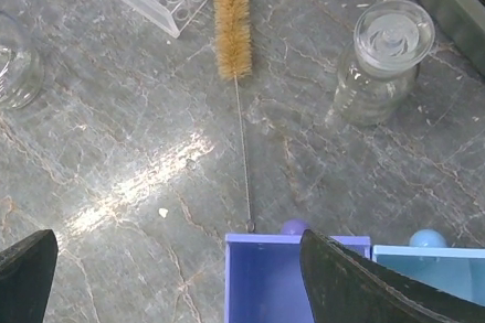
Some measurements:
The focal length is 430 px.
<question>A tray lid slides in from the camera's right side. Which is hidden first: the bottle at <394, 33> or the bristle brush at <232, 22>?</question>
<answer>The bottle.</answer>
<question>To push the bottle at <394, 33> off the nearer of the photo's left and right edges, which side of it do I poke, right or left?</question>
<answer>Left.</answer>
